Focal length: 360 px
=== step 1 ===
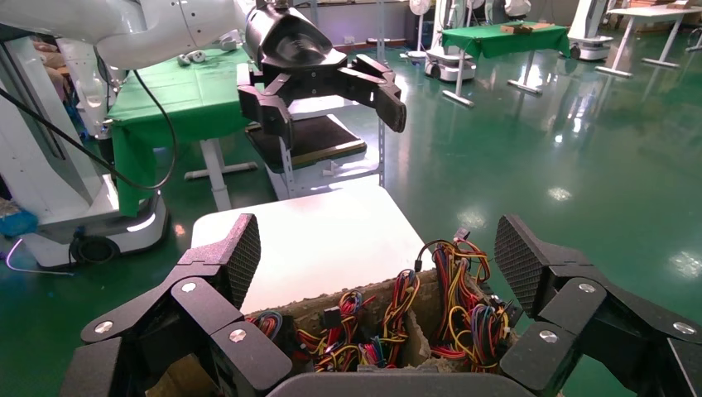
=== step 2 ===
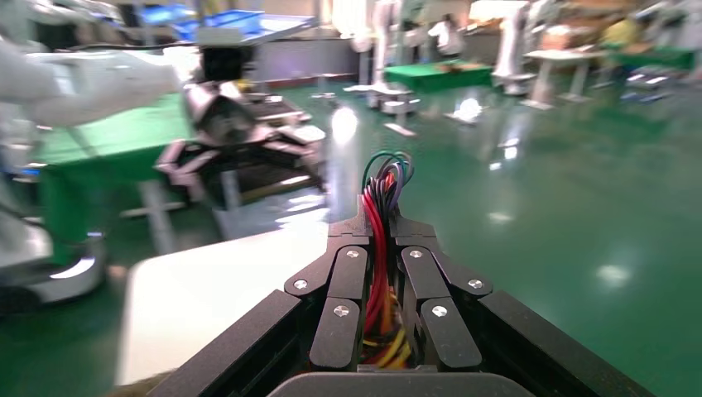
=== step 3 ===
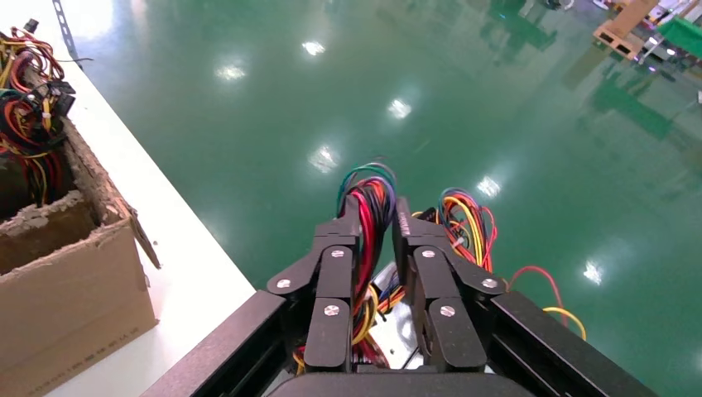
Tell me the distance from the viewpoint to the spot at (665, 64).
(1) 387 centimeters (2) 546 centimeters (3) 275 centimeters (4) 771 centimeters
(3) 275 centimeters

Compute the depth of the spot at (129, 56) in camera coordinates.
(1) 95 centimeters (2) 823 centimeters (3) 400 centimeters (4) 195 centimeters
(1) 95 centimeters

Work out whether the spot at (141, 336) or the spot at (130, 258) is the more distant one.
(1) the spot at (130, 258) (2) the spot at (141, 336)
(2) the spot at (141, 336)

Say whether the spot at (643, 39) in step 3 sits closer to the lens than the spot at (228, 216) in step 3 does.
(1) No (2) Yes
(1) No

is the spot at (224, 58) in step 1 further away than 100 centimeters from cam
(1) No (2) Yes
(2) Yes

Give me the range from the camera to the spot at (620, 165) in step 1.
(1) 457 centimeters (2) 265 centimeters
(2) 265 centimeters

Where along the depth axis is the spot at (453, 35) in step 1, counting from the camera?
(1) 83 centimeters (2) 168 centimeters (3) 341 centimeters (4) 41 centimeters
(3) 341 centimeters

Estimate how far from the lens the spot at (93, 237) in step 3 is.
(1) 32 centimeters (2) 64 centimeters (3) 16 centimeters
(1) 32 centimeters

